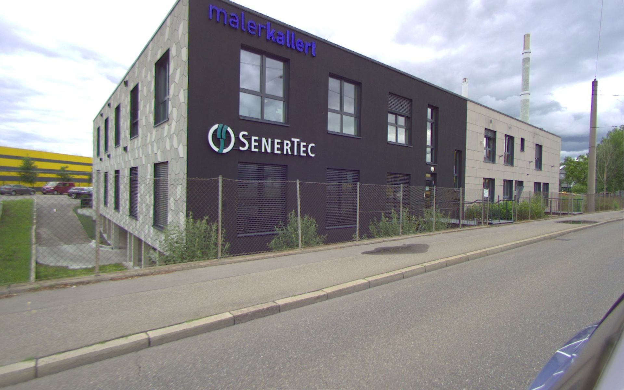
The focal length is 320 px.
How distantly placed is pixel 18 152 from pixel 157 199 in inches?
2425

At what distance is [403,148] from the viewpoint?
1658 centimetres

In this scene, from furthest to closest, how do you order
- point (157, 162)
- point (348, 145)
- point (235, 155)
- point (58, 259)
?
point (58, 259) → point (348, 145) → point (157, 162) → point (235, 155)

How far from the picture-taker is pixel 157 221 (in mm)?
12957

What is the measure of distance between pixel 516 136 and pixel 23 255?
108 ft

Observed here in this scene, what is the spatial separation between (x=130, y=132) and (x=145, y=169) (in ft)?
13.2

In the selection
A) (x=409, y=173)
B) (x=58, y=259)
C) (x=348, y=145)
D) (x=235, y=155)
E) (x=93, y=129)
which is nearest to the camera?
(x=235, y=155)

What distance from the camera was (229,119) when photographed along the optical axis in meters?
10.6

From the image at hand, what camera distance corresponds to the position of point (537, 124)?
94.7 ft

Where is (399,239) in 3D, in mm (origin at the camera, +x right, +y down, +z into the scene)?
(2738, 1383, 9654)

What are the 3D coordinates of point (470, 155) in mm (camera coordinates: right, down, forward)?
(10676, -2238, 21155)

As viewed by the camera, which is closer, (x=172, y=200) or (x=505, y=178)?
(x=172, y=200)

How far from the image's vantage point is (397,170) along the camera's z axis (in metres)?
16.3

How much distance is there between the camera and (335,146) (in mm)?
13539

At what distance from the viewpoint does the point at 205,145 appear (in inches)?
396

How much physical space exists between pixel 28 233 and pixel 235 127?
64.6ft

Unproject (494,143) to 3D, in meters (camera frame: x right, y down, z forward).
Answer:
(13.86, -3.38, 23.96)

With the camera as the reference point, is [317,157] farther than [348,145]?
No

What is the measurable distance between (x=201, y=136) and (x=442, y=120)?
14976mm

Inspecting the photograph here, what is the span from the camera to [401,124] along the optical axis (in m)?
16.8

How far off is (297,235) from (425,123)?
12.1 meters

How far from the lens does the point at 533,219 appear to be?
1725cm
